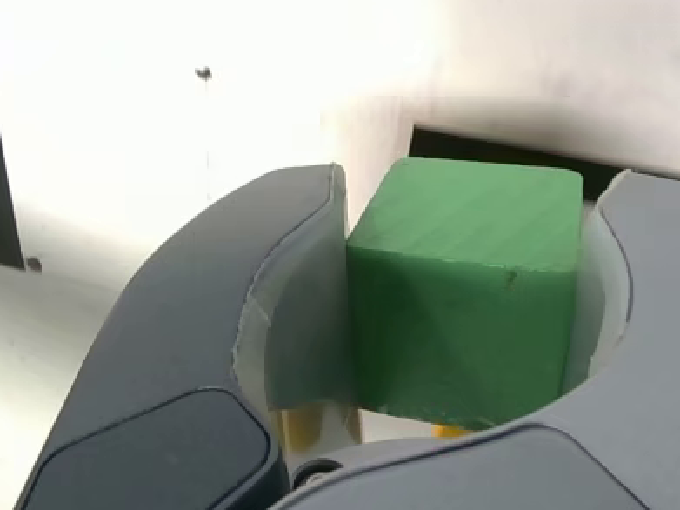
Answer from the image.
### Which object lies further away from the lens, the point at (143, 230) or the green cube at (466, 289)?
The point at (143, 230)

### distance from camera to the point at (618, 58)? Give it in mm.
~221 millimeters

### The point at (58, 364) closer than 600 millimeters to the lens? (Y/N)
Y

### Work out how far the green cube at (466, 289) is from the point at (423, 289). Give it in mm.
~7 millimeters

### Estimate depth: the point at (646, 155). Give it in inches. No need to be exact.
~9 inches

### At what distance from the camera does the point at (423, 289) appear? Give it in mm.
~115 millimeters

